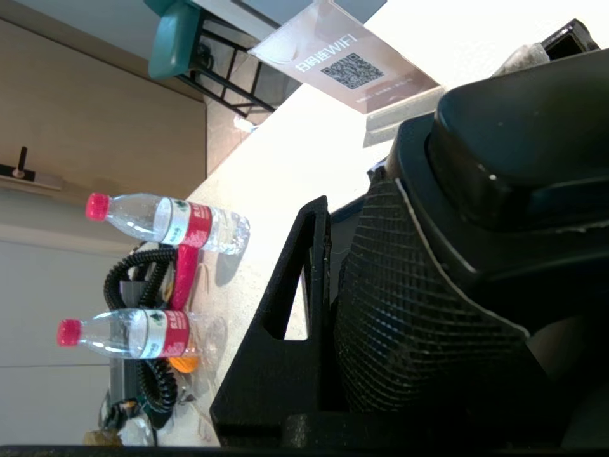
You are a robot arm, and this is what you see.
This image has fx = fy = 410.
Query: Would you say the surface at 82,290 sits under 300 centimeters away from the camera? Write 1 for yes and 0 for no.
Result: 1
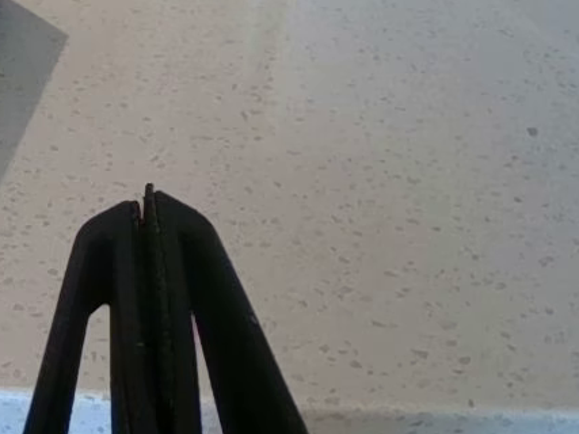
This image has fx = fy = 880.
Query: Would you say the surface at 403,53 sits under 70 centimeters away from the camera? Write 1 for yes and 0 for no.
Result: 1
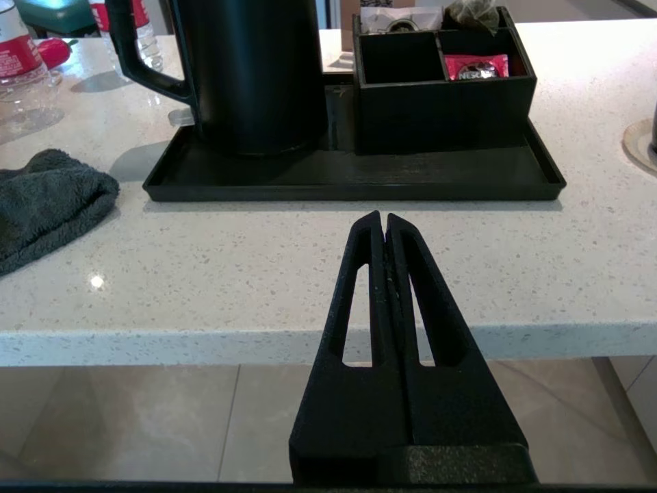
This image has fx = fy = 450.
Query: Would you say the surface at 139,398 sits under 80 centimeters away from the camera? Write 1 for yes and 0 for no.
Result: 0
